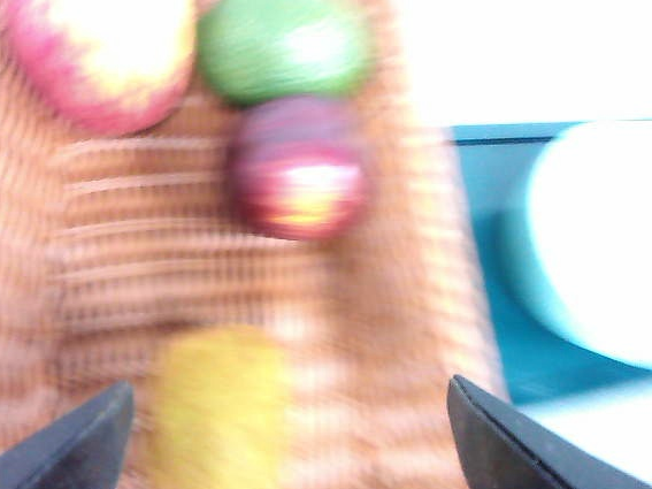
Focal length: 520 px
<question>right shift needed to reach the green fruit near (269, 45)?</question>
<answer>no</answer>
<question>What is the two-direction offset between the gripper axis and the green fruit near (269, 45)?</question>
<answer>left: 1.1 centimetres / up: 8.1 centimetres</answer>
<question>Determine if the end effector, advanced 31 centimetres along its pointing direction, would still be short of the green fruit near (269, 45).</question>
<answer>no</answer>
